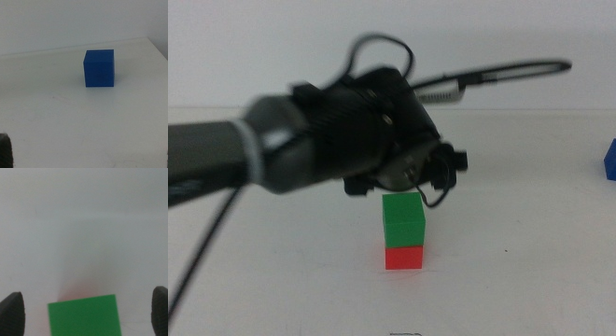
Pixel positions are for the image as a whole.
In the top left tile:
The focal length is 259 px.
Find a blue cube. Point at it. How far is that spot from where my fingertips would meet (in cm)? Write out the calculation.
Where the fingertips would meet: pixel (89, 153), depth ≈ 11.9 cm
Blue cube: pixel (99, 68), depth ≈ 43.2 cm
Forward = object depth − fingertip depth = 43.2 − 11.9 = 31.3 cm
Right of the fingertips ≈ 3.6 cm
Down from the fingertips ≈ -5.7 cm
Straight-line distance = √(forward² + right² + down²) = √(31.3² + 3.6² + (-5.7)²) = 32.0 cm
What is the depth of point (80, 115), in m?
0.388
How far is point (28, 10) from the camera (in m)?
0.591
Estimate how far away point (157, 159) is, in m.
0.299
